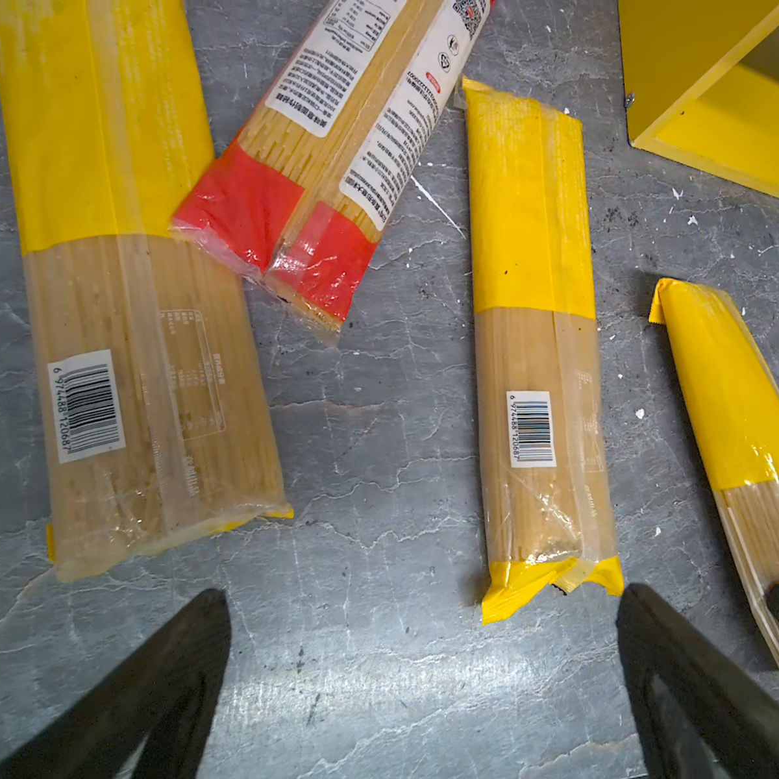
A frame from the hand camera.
Quick one: is the outer yellow bag at x=537, y=347 leftward of the tool tip? Yes or no? -> no
To center the red-ended pack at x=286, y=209 on the gripper's axis, what sideways and vertical motion is required, in centimetres? -> left: 6.7 cm, up: 5.7 cm
How far ahead of the fingertips, in the direction they point, is the outer yellow bag at x=537, y=347, in centimetres? -> around 16.4 cm
Along the gripper's axis, how far is the red-ended pack ahead of the jaws, in centimetres? -> around 16.7 cm
